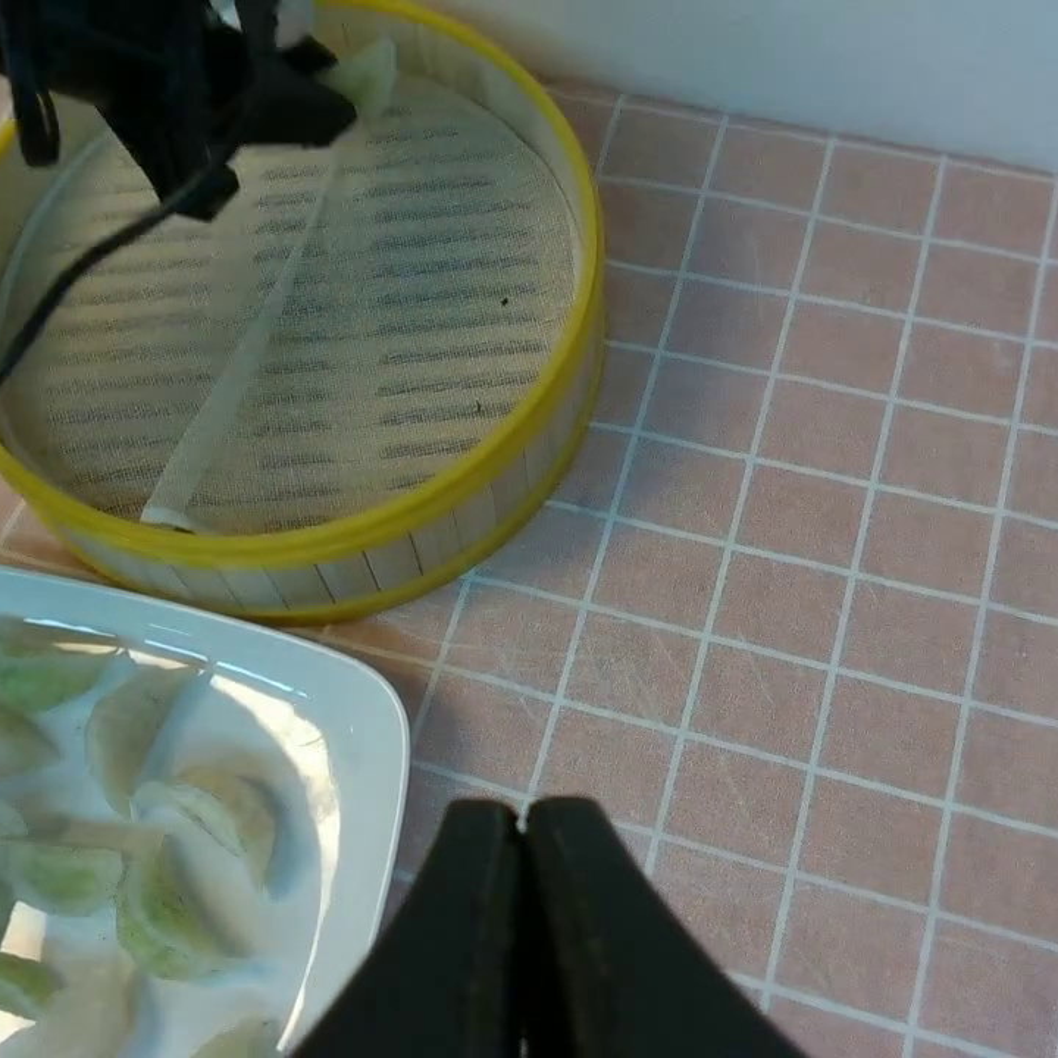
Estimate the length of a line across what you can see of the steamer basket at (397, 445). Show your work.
Real span ≈ 25.2 cm
Edges: (139, 590), (558, 111)
Span in the image = √((558 - 139)² + (590 - 111)²) = 636 px
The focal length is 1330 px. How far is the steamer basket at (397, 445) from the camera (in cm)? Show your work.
Depth = focal length × real span / span in the image = 1330 × 25.2 / 636 = 52.7 cm
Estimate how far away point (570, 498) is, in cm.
54.7
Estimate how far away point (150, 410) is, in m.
0.54
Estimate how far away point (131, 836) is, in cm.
48.4
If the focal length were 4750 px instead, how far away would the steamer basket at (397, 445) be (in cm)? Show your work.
Depth = focal length × real span / span in the image = 4750 × 25.2 / 636 = 188.2 cm
